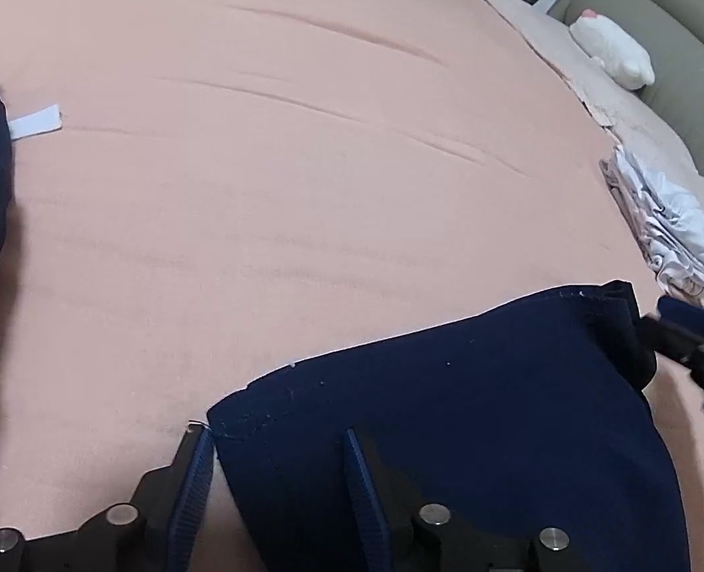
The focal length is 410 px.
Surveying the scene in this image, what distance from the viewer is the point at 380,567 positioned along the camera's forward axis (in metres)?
0.07

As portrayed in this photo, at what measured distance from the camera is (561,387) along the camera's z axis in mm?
194

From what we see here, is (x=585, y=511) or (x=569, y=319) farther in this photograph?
(x=569, y=319)

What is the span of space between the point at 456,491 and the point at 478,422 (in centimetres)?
3.2

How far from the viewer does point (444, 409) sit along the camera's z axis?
15.9 cm

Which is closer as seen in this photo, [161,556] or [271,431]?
[161,556]

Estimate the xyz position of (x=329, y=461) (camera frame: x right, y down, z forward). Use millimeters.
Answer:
(-6, 58, 129)

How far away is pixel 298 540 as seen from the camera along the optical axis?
0.11 metres

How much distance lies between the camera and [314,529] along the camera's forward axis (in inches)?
4.55

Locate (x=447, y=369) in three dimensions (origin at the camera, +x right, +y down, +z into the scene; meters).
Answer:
(0.041, 0.034, 0.169)

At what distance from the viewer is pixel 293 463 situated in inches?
4.93

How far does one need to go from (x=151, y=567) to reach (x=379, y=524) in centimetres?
5.0

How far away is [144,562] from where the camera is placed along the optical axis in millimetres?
59

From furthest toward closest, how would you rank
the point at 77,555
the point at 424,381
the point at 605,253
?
the point at 605,253 > the point at 424,381 > the point at 77,555

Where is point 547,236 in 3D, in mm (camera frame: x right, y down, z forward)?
(146, -40, 279)

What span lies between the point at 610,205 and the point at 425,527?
0.45 m

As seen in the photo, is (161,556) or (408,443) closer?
(161,556)

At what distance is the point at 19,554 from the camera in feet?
0.16

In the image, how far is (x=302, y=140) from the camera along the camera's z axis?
0.692 feet

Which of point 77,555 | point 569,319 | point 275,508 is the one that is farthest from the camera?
point 569,319

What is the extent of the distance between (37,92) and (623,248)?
491 millimetres

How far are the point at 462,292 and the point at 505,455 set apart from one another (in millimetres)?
83

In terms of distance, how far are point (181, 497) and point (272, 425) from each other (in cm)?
5.2
